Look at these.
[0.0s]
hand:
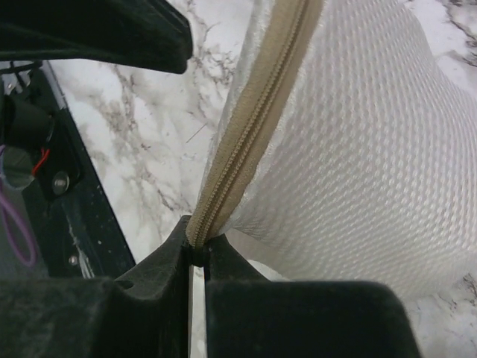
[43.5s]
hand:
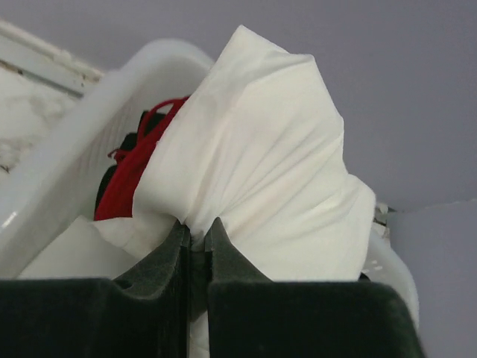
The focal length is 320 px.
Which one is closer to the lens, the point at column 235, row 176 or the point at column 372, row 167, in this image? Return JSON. {"estimate": "point at column 235, row 176"}
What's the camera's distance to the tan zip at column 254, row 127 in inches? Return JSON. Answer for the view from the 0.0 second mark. {"estimate_in": 3.6}
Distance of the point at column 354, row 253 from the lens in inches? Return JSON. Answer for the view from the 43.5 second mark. {"estimate_in": 7.3}
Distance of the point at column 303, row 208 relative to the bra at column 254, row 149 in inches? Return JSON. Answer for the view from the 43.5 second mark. {"estimate_in": 1.7}
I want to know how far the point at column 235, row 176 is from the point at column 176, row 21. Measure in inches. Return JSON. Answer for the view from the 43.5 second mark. {"estimate_in": 6.1}
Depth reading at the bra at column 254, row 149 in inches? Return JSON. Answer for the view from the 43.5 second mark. {"estimate_in": 5.4}
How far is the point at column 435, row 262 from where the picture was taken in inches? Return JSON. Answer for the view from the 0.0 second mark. {"estimate_in": 6.9}
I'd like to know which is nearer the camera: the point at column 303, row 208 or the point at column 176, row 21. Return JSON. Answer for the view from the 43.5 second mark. {"estimate": "point at column 303, row 208"}
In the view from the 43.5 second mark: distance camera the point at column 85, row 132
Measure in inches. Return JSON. {"estimate_in": 6.1}
